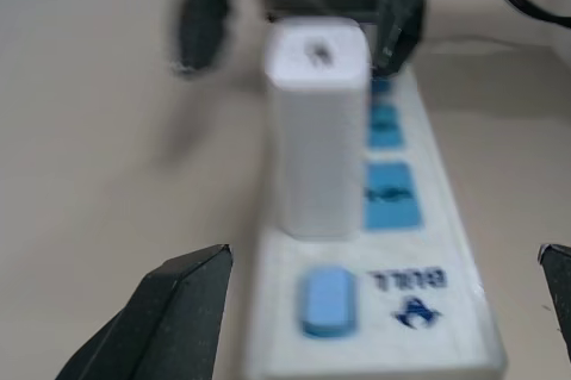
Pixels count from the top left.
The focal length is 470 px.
Do you know how wide the small blue switch is?
Answer: 14 mm
Estimate depth: the small blue switch.
A) 60 mm
B) 208 mm
C) 112 mm
D) 32 mm
Answer: C
